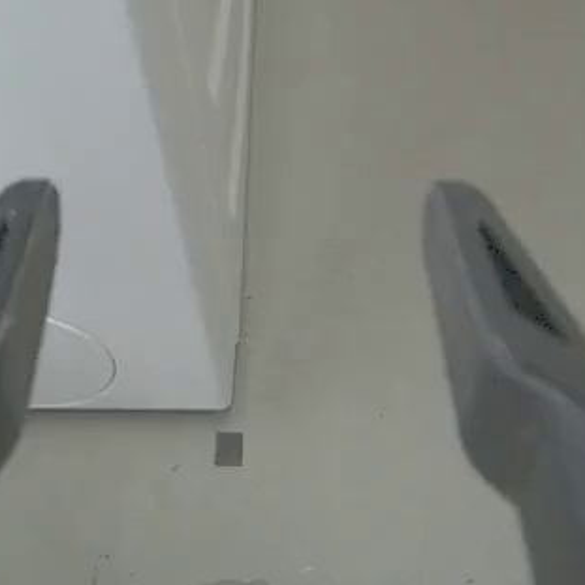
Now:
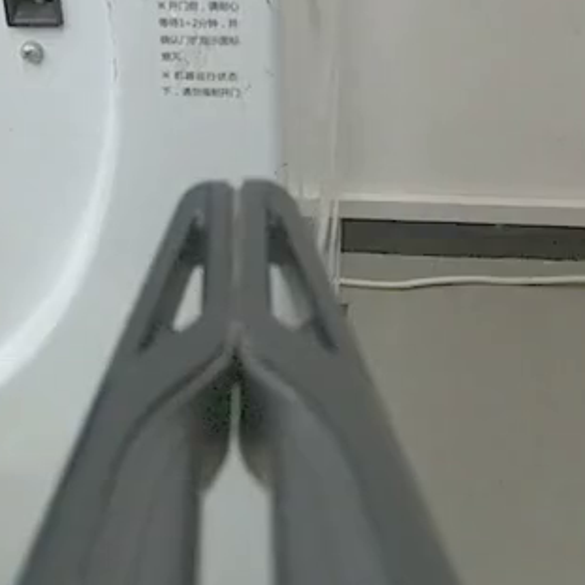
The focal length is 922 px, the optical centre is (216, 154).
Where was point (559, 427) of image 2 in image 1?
[498, 69]
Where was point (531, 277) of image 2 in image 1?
out of view
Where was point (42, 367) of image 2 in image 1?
out of view
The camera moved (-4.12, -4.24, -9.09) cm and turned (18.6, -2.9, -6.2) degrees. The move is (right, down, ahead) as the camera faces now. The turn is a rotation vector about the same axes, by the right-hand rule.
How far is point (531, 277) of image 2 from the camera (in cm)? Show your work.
Same point in image 1: out of view, so can't triangulate
Estimated depth: about 93.6 cm
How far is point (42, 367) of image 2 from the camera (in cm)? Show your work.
Same point in image 1: out of view, so can't triangulate
Estimated depth: about 41.6 cm
